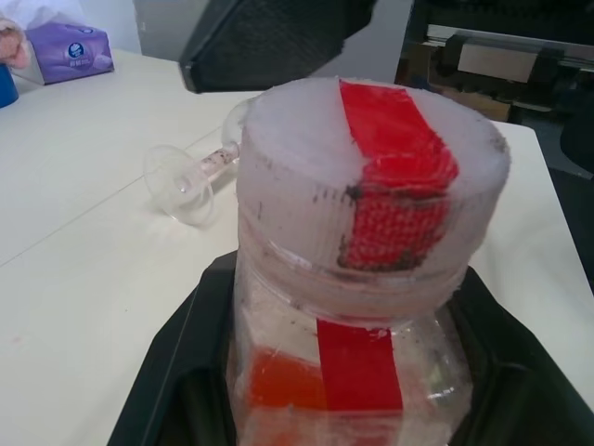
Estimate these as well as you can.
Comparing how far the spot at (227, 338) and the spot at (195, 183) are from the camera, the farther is the spot at (195, 183).
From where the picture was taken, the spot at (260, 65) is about 7.6 cm away.
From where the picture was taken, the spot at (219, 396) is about 6.0 cm away.
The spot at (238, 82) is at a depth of 7.4 cm.
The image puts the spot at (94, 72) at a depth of 59.9 cm.
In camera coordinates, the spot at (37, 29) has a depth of 53.5 cm.
